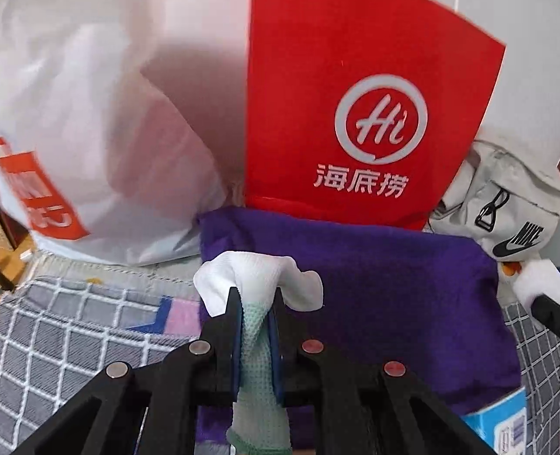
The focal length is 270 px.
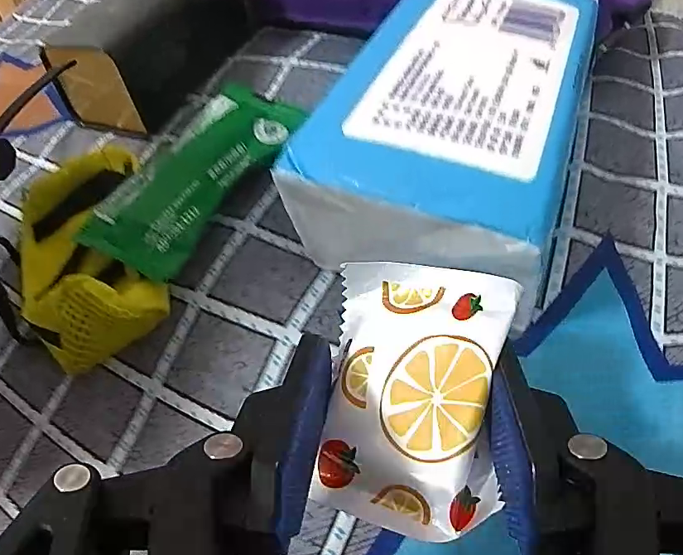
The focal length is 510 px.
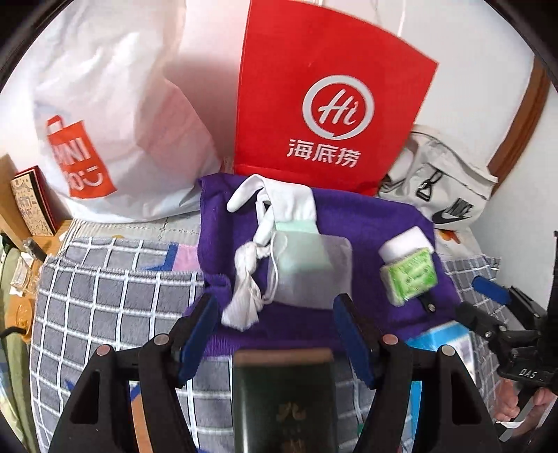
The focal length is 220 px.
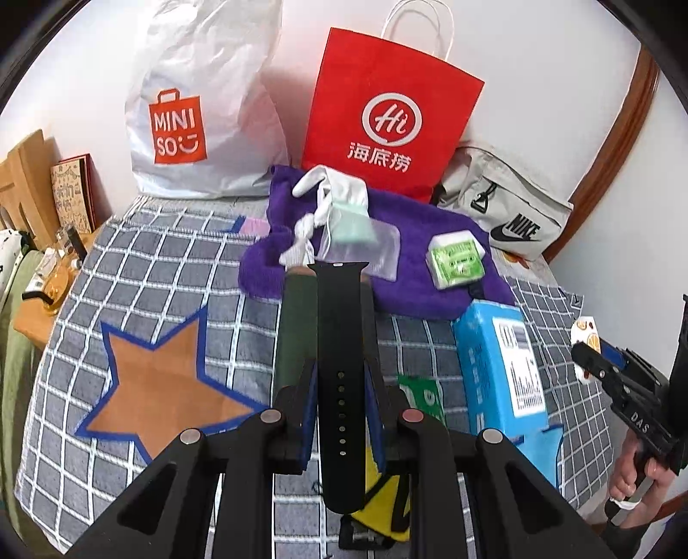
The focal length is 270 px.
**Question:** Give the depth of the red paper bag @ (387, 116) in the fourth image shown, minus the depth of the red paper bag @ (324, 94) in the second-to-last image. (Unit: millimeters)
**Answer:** 115 mm

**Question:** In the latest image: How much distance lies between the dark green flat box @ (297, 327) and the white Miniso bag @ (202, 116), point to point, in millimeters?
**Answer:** 258 mm

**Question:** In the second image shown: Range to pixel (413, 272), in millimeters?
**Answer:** 128 mm

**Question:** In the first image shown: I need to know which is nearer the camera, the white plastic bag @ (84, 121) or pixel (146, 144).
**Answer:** The white plastic bag @ (84, 121)

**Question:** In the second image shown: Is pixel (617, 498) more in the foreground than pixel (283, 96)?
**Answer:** Yes

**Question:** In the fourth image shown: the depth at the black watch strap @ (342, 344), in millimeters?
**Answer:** 117 mm

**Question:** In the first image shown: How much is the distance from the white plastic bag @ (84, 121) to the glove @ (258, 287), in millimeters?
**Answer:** 127 mm

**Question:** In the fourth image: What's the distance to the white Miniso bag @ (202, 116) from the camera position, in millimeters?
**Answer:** 215 mm

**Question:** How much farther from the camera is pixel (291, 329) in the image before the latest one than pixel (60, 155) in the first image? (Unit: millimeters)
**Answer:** 95 mm

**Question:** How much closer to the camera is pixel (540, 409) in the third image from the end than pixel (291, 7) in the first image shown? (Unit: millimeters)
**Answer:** 45 mm

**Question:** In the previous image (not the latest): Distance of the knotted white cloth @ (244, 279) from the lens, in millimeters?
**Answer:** 215 mm

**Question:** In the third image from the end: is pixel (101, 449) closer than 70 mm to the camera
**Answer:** No

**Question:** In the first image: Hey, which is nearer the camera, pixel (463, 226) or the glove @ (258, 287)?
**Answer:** The glove @ (258, 287)

